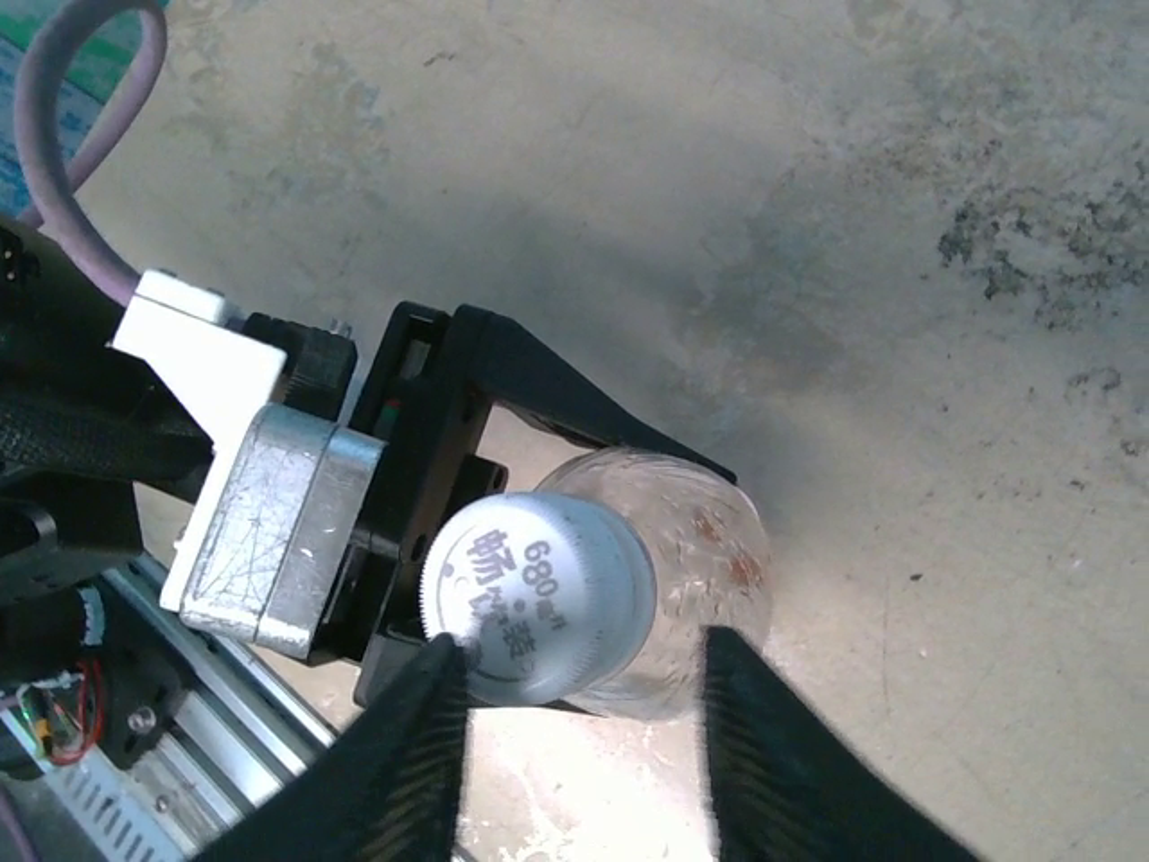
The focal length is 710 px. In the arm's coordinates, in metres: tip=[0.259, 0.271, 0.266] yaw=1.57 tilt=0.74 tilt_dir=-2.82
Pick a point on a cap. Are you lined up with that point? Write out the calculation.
Cap: at (535, 602)
Spot straight below the gripper: (586, 666)
Gap right in the picture ~ -0.006 m
Gap up in the picture ~ 0.009 m
Picture right, in the arm's axes = (cos(yaw), sin(yaw)) = (cos(1.57), sin(1.57)) = (0.001, 1.000)
Picture up, in the arm's axes = (-sin(yaw), cos(yaw)) = (-1.000, 0.001)
Move = gap right * picture right + gap up * picture up = -0.006 * (0.001, 1.000) + 0.009 * (-1.000, 0.001) = (-0.009, -0.006) m
Target = tip + move = (0.259, 0.271) + (-0.009, -0.006) = (0.250, 0.265) m
Length of the move = sqrt((-0.009)**2 + (-0.006)**2) = 0.011 m
Lined up (within 0.02 m)? 0.011 < 0.02, so yes
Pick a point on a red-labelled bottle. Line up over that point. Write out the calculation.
Red-labelled bottle: at (701, 539)
Spot straight below the gripper: (586, 666)
Gap right in the picture ~ 0.005 m
Gap up in the picture ~ 0.021 m
Picture right, in the arm's axes = (cos(yaw), sin(yaw)) = (cos(1.57), sin(1.57)) = (0.001, 1.000)
Picture up, in the arm's axes = (-sin(yaw), cos(yaw)) = (-1.000, 0.001)
Move = gap right * picture right + gap up * picture up = 0.005 * (0.001, 1.000) + 0.021 * (-1.000, 0.001) = (-0.021, 0.005) m
Target = tip + move = (0.259, 0.271) + (-0.021, 0.005) = (0.238, 0.276) m
Length of the move = sqrt((-0.021)**2 + 0.005**2) = 0.022 m
Lined up before moving (within 0.02 m)? 0.022 >= 0.02, so no
